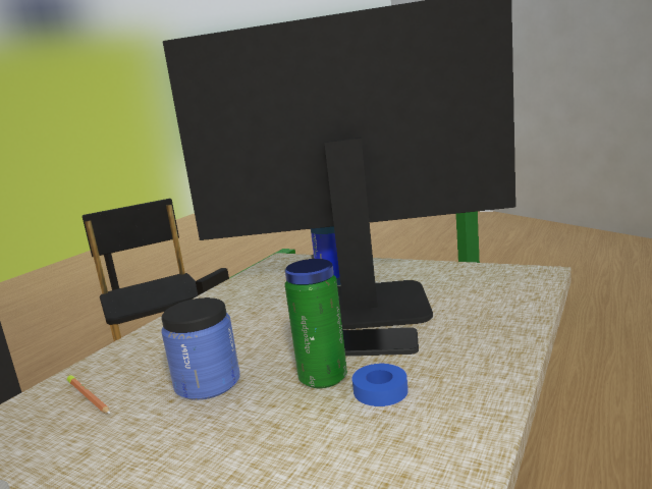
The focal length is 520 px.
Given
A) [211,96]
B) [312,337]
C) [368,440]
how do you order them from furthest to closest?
1. [211,96]
2. [312,337]
3. [368,440]

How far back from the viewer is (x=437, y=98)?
2.561 feet

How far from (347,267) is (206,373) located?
0.29 m

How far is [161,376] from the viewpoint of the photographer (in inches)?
28.30

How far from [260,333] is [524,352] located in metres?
0.38

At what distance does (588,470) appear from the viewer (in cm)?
168.2

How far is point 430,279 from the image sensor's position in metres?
0.97

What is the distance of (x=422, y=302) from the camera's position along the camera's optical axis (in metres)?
0.85

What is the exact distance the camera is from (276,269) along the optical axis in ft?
3.72

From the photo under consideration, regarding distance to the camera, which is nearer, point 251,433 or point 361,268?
point 251,433

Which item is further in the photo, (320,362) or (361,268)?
(361,268)

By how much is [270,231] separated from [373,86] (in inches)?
10.88

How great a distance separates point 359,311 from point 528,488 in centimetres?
116.4

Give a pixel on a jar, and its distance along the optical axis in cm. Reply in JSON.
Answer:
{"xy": [200, 348], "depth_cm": 62.5}

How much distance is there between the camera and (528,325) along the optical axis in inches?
29.58

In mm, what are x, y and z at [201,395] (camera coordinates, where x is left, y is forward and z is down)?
(156, 640, 188)

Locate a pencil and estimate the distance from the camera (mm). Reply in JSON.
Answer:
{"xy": [89, 394], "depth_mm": 672}

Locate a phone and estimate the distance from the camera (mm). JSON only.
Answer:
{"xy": [381, 341], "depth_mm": 732}

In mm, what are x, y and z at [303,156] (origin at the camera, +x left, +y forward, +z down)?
(36, 811, -137)

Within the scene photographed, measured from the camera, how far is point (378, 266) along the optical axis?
107.5 cm
